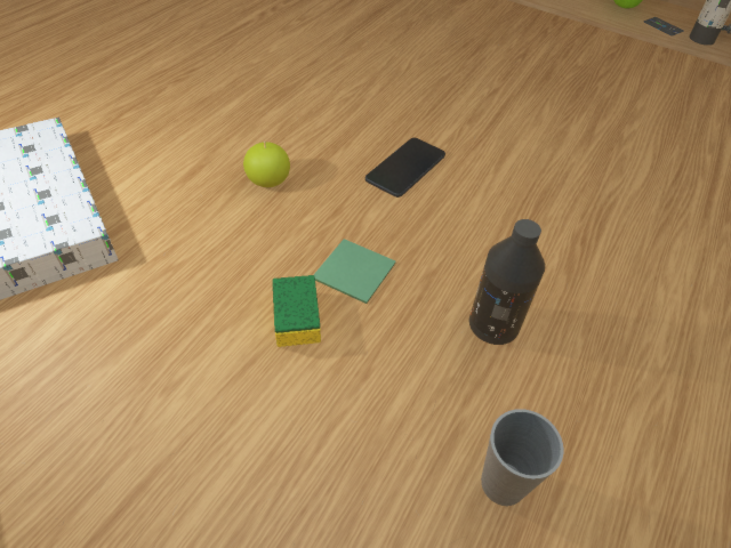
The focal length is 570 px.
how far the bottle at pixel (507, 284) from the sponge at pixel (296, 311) 10.3 inches.
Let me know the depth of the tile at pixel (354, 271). 31.6 inches.
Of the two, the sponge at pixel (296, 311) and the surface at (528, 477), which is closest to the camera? The surface at (528, 477).
